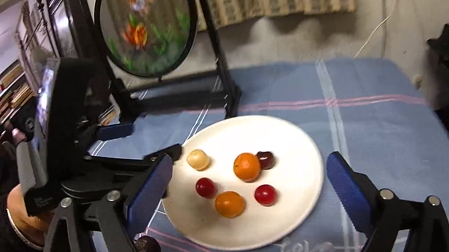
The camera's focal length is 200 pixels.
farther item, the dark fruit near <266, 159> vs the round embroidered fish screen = The round embroidered fish screen.
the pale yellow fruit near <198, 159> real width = 4.2 cm.
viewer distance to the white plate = 31.2 cm.
